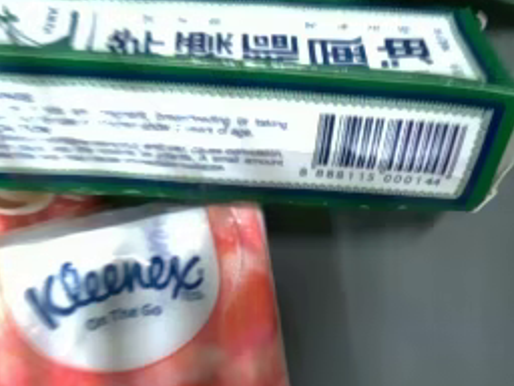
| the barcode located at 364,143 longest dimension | 2 centimetres |
